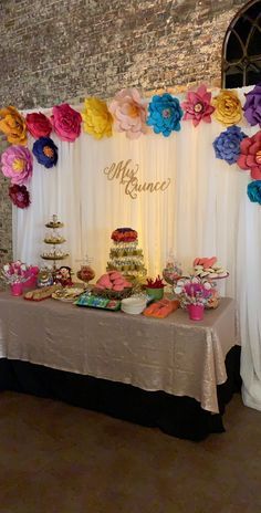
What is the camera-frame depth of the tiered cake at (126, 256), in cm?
277.0
